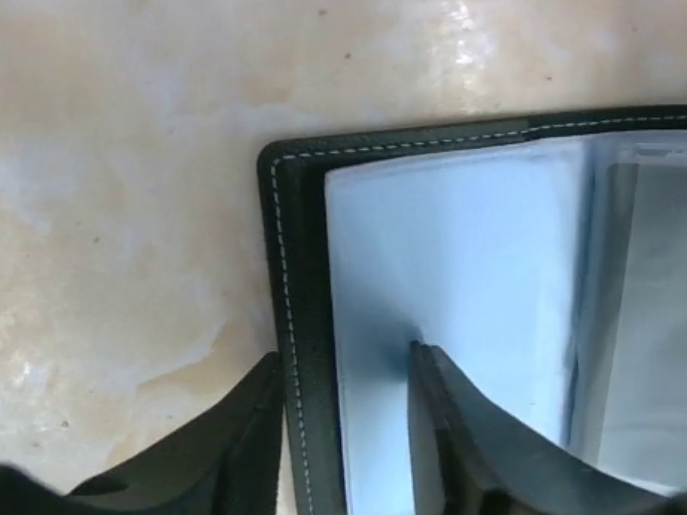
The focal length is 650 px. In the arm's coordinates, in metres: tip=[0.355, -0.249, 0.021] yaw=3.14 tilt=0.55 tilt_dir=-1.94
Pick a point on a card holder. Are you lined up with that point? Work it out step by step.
Card holder: pixel (467, 292)
Going straight down, the gripper lands at: (350, 355)
Gap right in the picture: about 0.028 m
Gap up in the picture: about 0.014 m
Picture right, in the arm's axes = (cos(yaw), sin(yaw)) = (cos(3.14), sin(3.14)) = (-1.000, 0.002)
Picture up, in the arm's axes = (-sin(yaw), cos(yaw)) = (-0.002, -1.000)
Move = gap right * picture right + gap up * picture up = 0.028 * (-1.000, 0.002) + 0.014 * (-0.002, -1.000) = (-0.028, -0.014) m
Goal = tip + move = (0.355, -0.249) + (-0.028, -0.014) = (0.327, -0.263) m
Distance to move = sqrt((-0.028)^2 + (-0.014)^2) = 0.031 m
Lined up (within 0.02 m)? 0.031 >= 0.02, so no
